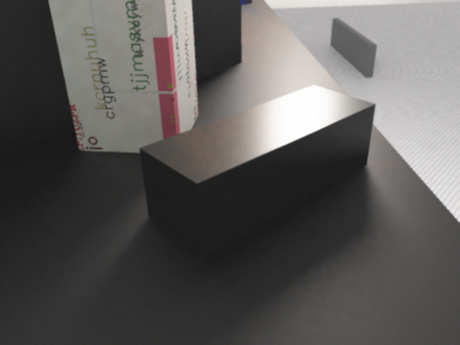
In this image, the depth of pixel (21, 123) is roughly 332 mm.
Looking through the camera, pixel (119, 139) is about 323 mm away.
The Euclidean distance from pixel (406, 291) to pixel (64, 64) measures 245 mm.
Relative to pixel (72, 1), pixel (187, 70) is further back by 58 mm.
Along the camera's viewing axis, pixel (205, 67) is 472 mm out.
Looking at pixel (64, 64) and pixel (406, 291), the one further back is pixel (64, 64).
